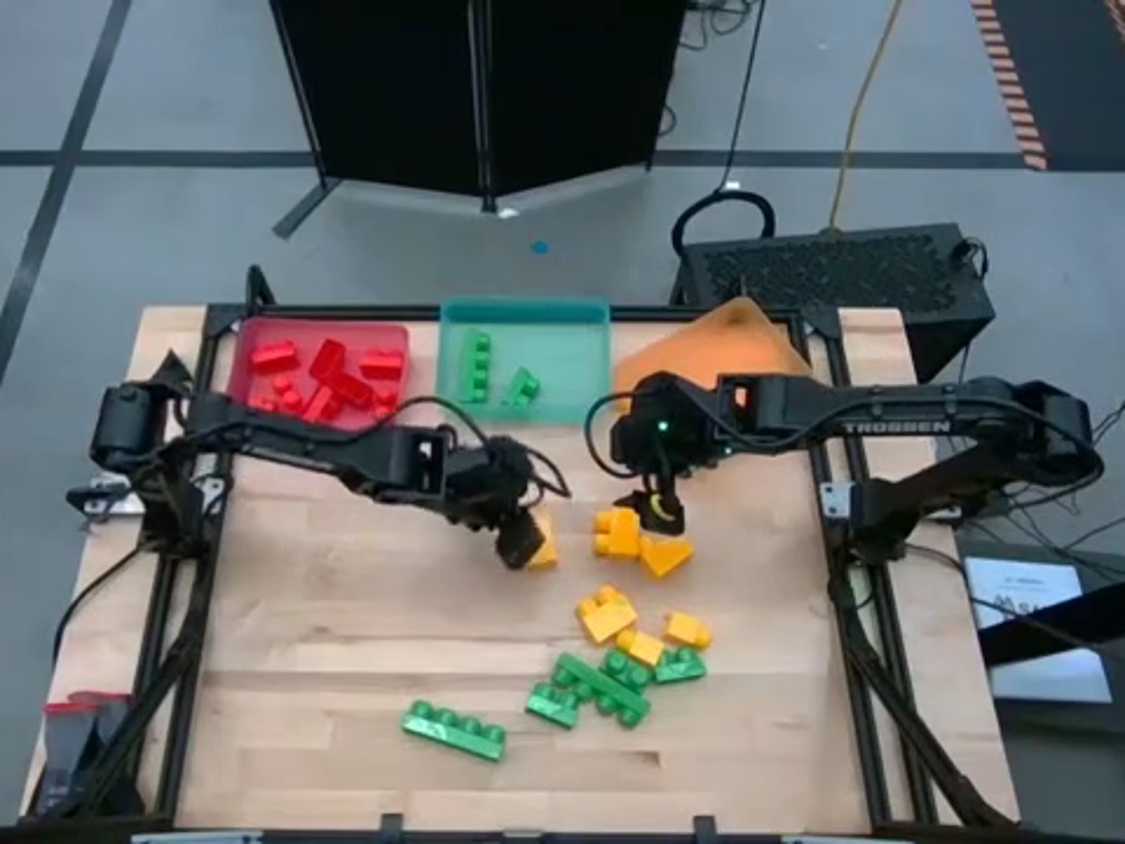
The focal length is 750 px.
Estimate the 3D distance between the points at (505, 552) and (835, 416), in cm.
37.8
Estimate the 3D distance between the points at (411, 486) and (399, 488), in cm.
1.3
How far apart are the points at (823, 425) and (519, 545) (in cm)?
34.5
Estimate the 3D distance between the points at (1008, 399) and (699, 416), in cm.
26.8
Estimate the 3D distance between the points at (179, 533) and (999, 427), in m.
0.87
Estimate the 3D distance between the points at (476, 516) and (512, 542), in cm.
5.0
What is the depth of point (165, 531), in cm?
89.1
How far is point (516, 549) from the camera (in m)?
0.84
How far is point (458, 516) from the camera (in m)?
0.84
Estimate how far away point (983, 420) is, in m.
0.65
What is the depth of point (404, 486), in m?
0.75
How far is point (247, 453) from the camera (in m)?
0.70
